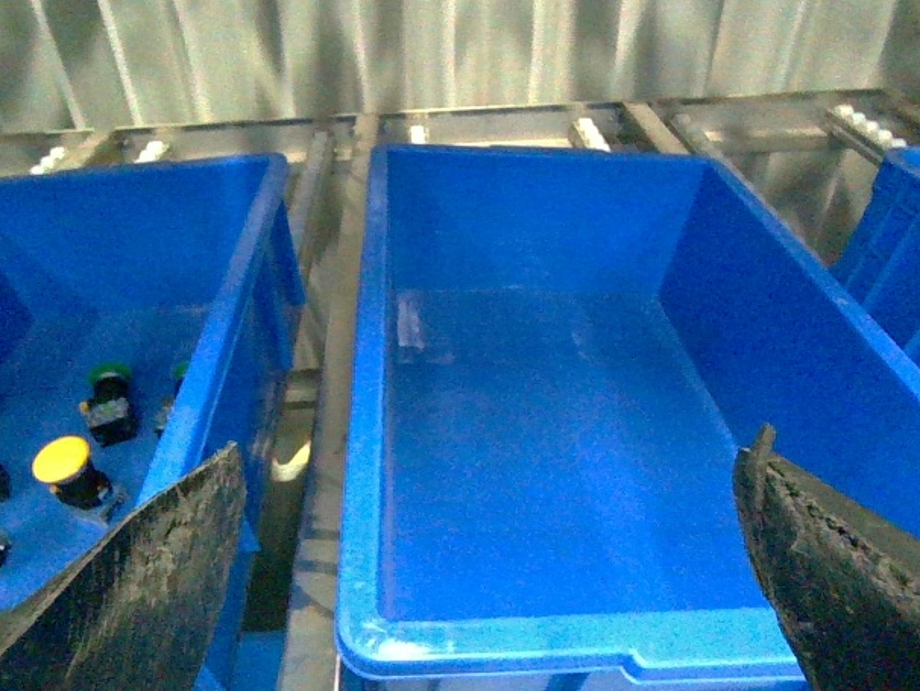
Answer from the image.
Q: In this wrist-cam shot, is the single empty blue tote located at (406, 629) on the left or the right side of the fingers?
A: left
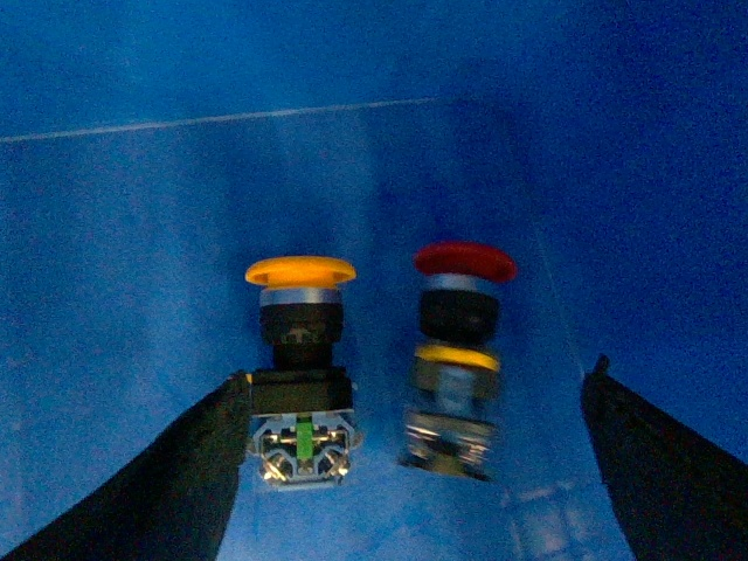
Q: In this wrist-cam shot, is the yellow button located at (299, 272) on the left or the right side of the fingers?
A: left
